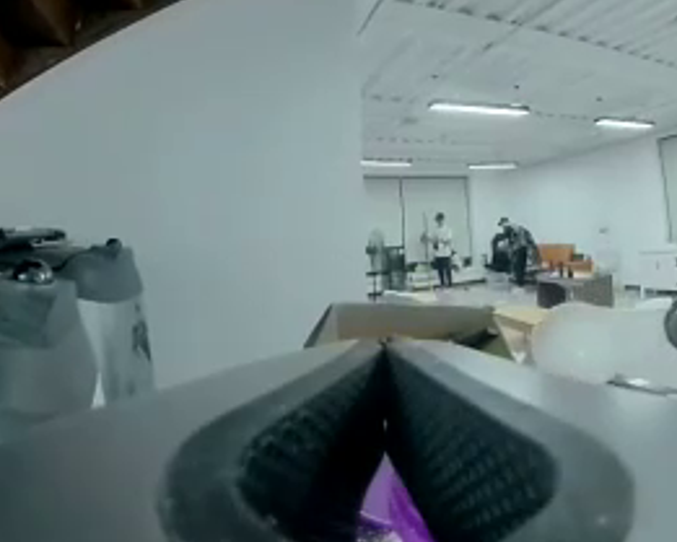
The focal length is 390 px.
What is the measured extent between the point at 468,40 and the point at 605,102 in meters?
2.56

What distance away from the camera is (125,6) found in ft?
3.62

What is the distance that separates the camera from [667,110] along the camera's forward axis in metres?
3.57

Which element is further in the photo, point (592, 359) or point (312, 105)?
point (312, 105)

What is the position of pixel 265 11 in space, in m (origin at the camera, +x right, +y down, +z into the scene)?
(-0.313, -0.999, 1.311)

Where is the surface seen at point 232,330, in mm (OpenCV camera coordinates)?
(-400, 233, 1527)

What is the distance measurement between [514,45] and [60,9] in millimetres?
2893

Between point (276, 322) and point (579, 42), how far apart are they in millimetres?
3082

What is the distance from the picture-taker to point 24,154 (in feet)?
3.77

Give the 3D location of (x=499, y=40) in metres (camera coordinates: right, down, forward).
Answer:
(1.189, -1.652, 2.381)

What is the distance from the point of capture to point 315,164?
1.53 m

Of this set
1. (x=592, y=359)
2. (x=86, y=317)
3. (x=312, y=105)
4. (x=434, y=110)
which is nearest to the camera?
(x=592, y=359)

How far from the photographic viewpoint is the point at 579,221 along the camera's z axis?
4.83 m

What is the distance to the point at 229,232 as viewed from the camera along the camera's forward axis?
4.765 feet

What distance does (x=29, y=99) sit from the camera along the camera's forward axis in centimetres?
110.7

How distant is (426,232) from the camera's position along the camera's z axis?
512.7cm

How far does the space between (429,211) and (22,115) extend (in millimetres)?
4590

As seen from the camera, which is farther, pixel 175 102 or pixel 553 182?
pixel 553 182

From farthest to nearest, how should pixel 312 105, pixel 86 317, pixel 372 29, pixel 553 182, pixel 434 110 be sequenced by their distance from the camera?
pixel 553 182 → pixel 434 110 → pixel 372 29 → pixel 312 105 → pixel 86 317

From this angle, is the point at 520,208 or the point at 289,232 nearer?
the point at 289,232

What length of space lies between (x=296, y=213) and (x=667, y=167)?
5351 mm

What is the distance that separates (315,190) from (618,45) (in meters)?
3.08

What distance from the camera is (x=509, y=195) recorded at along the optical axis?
535.8 centimetres
